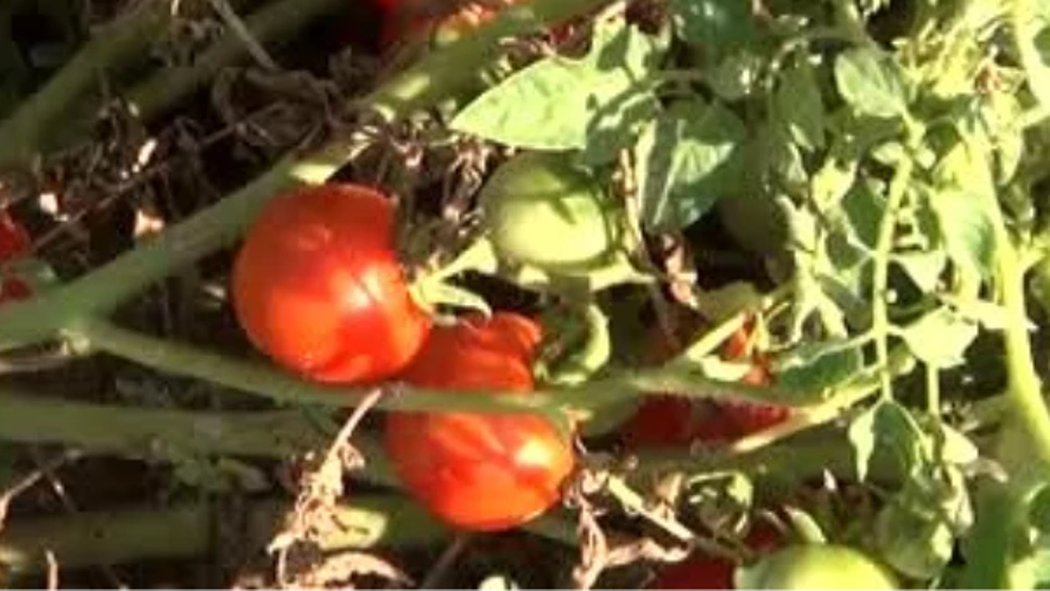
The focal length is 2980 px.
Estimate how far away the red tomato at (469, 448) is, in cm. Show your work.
Edges: (480, 317), (480, 532)
Real size ≈ 8.0 cm
Size in the image = 532 - 317 = 215 px
Distance = focal length · real size / size in the image = 2980 · 8.0 / 215 = 110.9 cm
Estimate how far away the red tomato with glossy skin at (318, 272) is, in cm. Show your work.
Edges: (233, 312), (429, 312)
Real size ≈ 7.1 cm
Size in the image = 429 - 233 = 196 px
Distance = focal length · real size / size in the image = 2980 · 7.1 / 196 = 107.9 cm
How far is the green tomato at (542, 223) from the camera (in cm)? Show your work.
Edges: (483, 226), (617, 226)
Real size ≈ 4.7 cm
Size in the image = 617 - 483 = 134 px
Distance = focal length · real size / size in the image = 2980 · 4.7 / 134 = 104.5 cm
